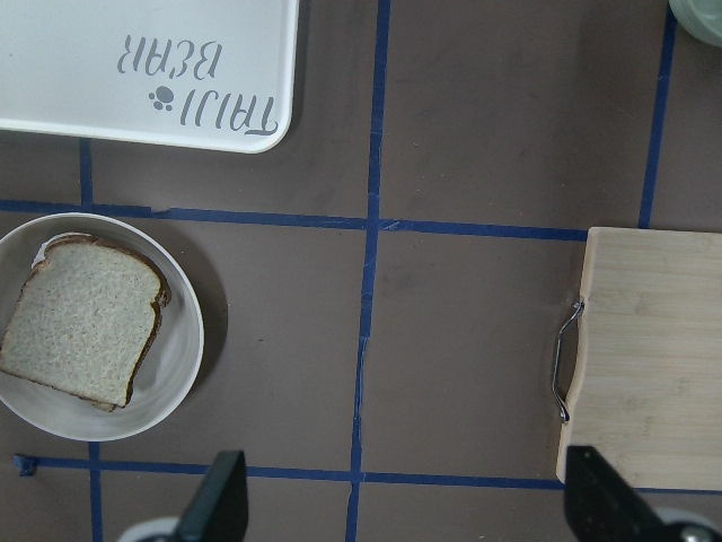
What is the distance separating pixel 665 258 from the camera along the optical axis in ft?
1.469

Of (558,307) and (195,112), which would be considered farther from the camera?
(558,307)

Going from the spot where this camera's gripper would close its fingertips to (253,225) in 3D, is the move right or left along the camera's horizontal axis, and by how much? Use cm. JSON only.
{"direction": "left", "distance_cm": 10.7}

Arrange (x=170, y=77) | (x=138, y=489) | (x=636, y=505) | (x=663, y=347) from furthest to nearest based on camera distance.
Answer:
(x=138, y=489) > (x=663, y=347) > (x=170, y=77) > (x=636, y=505)

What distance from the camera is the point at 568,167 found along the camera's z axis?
1.477 ft

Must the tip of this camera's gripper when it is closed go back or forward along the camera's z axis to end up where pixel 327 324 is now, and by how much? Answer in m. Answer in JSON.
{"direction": "forward", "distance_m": 0.312}

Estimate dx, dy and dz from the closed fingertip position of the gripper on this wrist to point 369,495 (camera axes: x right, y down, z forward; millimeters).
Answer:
(-6, 156, 341)

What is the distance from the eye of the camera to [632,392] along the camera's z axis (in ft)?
1.539

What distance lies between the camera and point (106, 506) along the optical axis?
19.73 inches

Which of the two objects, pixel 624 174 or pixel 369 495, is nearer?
pixel 624 174

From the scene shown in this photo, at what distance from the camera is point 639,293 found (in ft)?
1.484

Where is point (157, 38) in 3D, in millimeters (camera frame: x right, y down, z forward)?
(-168, -189, 427)

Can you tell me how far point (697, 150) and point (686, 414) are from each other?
0.235m

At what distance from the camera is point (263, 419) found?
0.487 meters

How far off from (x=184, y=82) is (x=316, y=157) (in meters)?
0.124

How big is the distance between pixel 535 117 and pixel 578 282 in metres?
0.149

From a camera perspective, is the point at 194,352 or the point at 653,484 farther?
the point at 653,484

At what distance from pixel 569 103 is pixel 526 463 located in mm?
329

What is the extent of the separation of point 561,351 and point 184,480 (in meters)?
0.372

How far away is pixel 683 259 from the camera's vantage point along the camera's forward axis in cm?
44.8

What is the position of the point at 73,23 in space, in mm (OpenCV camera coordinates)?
(-235, -202, 424)

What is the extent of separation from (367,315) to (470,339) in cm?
9.7

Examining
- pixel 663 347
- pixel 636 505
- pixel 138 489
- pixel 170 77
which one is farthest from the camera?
pixel 138 489

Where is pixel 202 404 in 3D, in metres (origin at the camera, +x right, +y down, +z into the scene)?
(-0.149, 0.123, 0.485)

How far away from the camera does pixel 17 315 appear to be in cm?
41.7

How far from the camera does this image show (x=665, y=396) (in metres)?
0.470

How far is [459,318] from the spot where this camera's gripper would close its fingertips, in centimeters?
32.1
